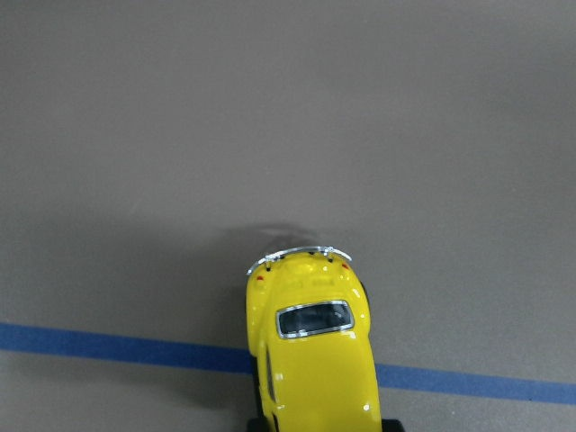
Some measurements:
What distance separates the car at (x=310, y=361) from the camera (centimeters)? 13.3 centimeters
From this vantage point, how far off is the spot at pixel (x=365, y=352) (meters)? 0.136 meters
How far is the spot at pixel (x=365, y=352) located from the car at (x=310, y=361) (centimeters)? 1.9 centimeters
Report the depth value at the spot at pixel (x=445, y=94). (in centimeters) 19.2 centimeters
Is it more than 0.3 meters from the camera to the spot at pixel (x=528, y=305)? No
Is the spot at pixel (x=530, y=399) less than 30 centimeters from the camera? Yes
